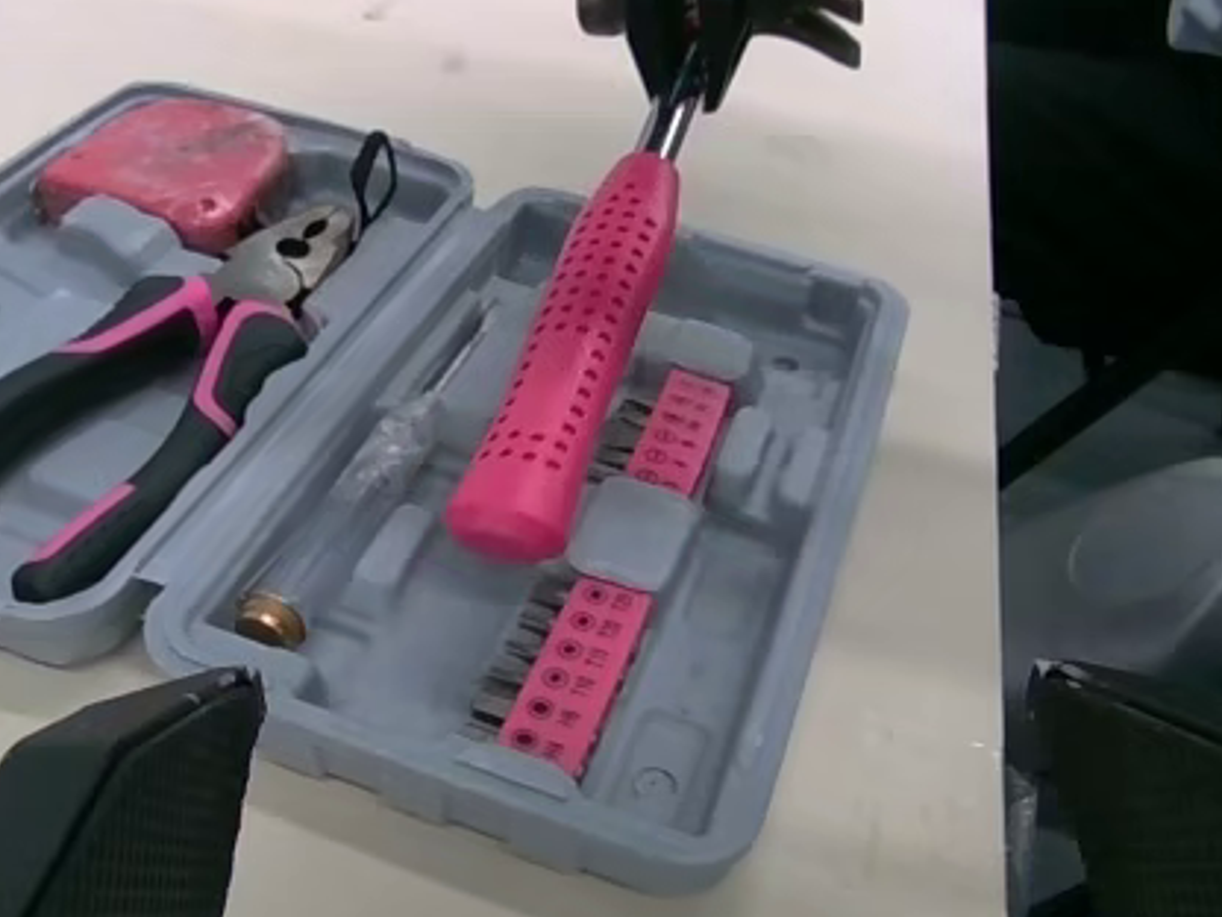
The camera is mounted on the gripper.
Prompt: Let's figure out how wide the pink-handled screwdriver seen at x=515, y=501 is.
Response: 2.0 cm.

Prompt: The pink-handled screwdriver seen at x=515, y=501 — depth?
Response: 19.9 cm.

